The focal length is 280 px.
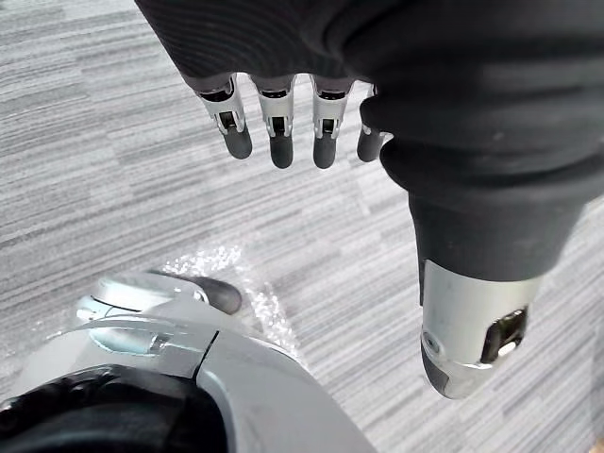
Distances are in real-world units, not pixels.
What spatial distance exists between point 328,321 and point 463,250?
560 millimetres

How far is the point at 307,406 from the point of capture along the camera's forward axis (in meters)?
0.155

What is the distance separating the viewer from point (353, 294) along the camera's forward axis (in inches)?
24.35

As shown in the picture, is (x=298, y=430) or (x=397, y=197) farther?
(x=397, y=197)

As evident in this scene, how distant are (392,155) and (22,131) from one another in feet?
2.110

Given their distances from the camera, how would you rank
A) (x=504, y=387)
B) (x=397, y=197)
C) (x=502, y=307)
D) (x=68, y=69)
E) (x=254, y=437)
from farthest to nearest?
(x=504, y=387) → (x=397, y=197) → (x=68, y=69) → (x=254, y=437) → (x=502, y=307)

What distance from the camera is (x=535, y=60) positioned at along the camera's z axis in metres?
0.042

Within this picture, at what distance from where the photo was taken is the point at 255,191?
56.2 cm

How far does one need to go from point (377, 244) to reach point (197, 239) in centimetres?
37.5

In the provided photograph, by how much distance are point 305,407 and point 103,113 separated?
0.575 meters

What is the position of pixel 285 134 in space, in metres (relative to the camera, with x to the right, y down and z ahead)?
(-0.015, -0.062, 0.174)

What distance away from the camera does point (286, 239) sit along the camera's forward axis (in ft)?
1.896

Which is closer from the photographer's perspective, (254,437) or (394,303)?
(254,437)

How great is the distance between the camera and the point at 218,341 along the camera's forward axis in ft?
0.581

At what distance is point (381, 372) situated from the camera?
2.105 feet

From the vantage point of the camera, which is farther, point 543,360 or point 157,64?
point 543,360

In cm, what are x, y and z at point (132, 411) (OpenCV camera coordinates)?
(-8.0, 7.9, 12.8)

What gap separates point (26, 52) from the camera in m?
0.468

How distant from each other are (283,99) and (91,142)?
500mm

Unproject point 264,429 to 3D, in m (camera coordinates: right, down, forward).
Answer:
(-0.020, 0.086, 0.127)

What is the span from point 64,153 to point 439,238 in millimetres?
612

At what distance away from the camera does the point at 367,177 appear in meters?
0.646

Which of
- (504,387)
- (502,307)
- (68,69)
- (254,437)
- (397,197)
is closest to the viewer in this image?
(502,307)
